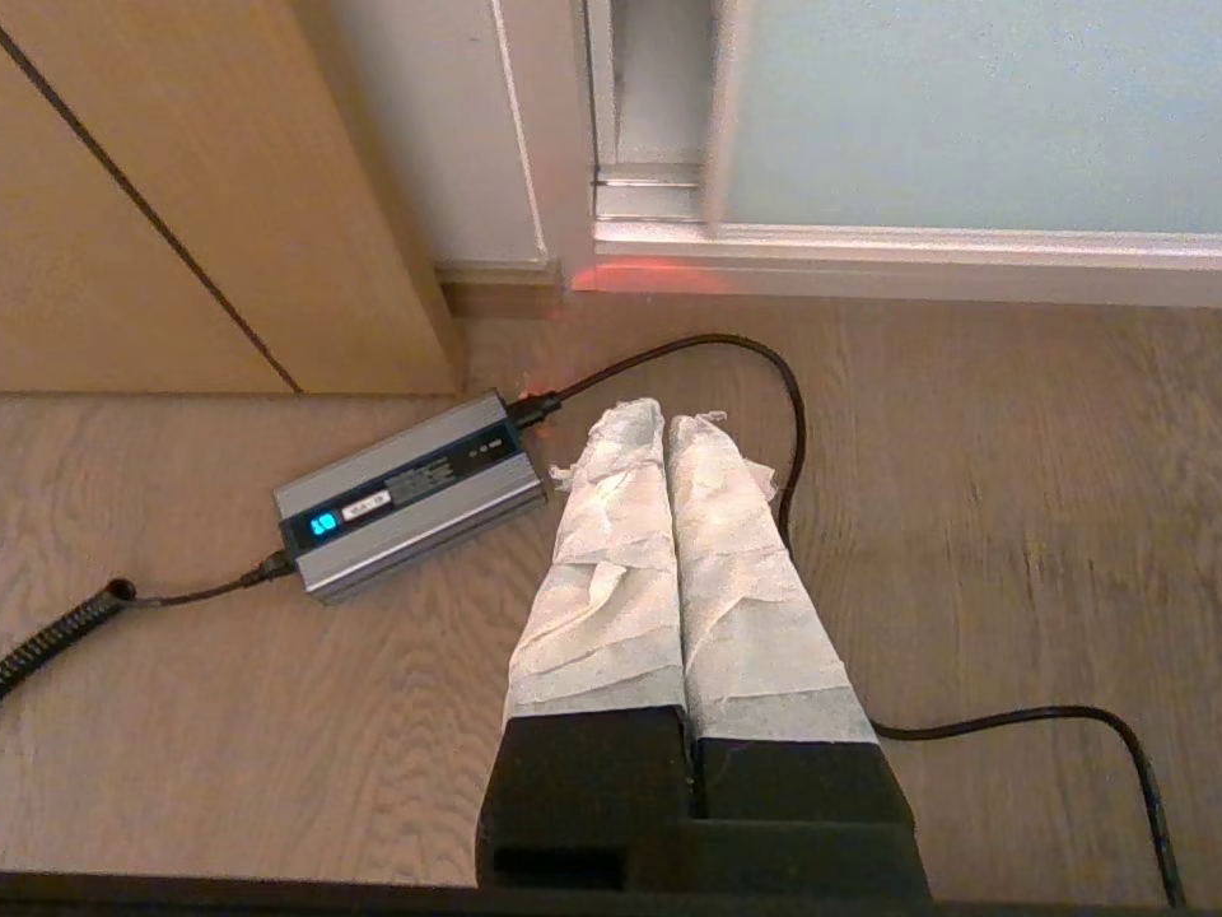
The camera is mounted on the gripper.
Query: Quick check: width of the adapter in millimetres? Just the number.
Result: 112
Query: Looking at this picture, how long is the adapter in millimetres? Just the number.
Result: 228
